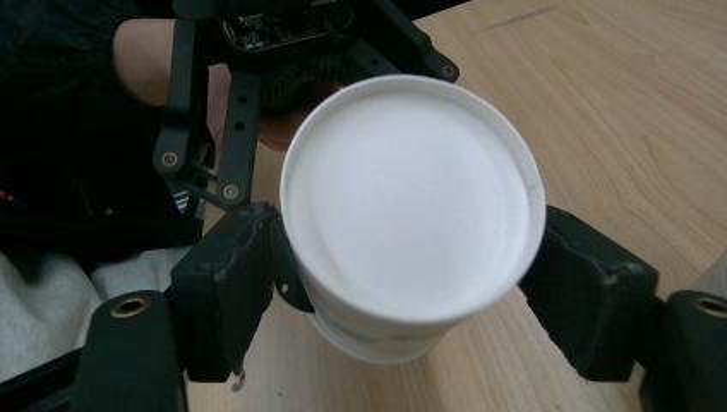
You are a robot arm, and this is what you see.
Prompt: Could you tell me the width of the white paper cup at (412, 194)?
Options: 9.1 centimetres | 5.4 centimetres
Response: 5.4 centimetres

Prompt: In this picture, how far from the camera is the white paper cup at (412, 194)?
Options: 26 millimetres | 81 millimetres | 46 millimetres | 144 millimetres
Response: 81 millimetres

